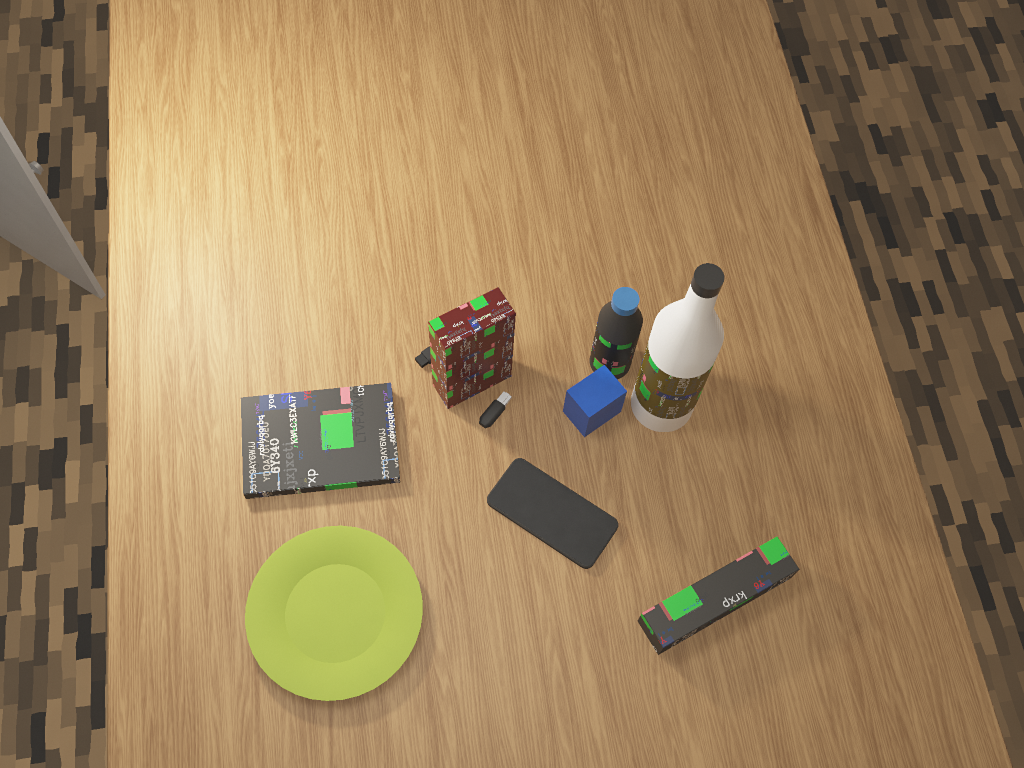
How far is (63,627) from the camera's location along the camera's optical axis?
216.4 cm

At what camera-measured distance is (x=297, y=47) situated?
1583 millimetres

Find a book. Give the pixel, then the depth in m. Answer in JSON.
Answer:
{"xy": [318, 440], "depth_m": 1.312}

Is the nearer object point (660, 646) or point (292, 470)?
point (660, 646)

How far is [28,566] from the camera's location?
221.2 cm

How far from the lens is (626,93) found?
1.567m

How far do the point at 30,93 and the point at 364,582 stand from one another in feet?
6.511

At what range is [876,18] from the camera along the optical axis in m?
2.894

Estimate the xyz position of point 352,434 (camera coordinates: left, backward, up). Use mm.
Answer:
(187, -1317, -59)

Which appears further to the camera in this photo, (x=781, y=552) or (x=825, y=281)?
(x=825, y=281)

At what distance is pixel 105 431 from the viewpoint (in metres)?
2.339

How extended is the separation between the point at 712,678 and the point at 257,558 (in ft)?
1.714

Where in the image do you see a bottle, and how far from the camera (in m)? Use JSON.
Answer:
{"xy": [617, 333], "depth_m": 1.273}

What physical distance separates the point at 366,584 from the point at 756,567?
43.3 centimetres

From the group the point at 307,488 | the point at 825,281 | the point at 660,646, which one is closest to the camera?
the point at 660,646

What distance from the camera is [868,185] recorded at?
2.669 metres

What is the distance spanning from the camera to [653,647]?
48.71 inches

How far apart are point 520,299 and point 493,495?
26.7 cm

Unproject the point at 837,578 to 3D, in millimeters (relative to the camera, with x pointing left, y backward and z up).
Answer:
(-370, -1279, -221)
